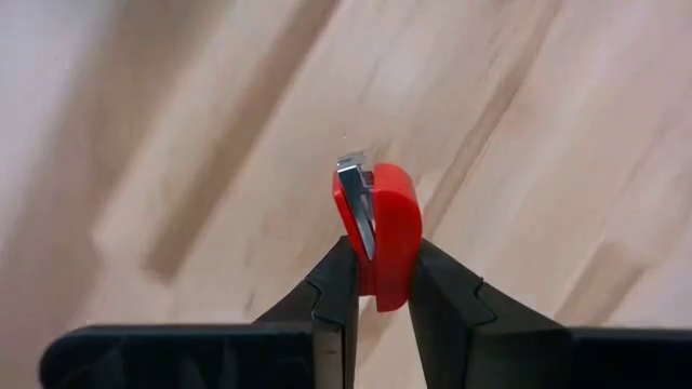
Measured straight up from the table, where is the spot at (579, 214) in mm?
0 mm
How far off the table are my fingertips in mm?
68 mm
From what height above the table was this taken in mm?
174 mm
